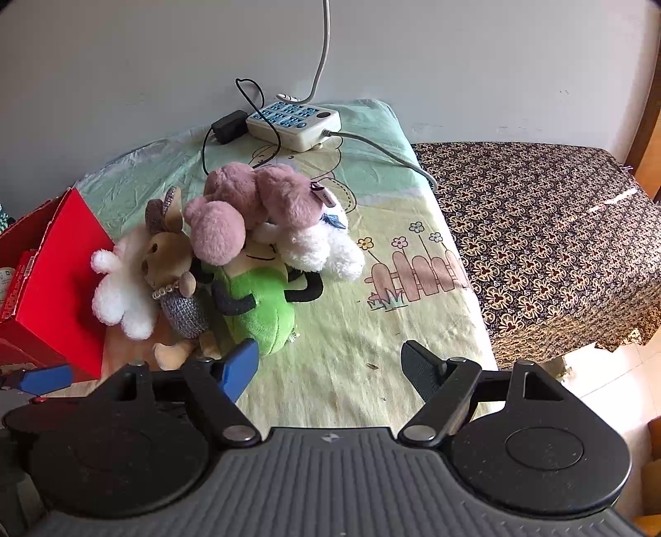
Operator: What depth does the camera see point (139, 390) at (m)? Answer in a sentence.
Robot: The distance from the camera to point (139, 390) is 0.066 m.
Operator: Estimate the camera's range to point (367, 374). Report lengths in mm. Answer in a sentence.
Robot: Seen from the camera, point (367, 374) lies at a depth of 239 mm.
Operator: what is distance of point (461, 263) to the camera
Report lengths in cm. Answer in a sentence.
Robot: Point (461, 263) sits 30.7 cm from the camera.
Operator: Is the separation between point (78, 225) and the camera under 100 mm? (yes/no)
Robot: no
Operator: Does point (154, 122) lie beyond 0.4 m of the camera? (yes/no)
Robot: yes
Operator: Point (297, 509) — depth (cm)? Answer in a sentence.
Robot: Point (297, 509) sits 3.7 cm from the camera.
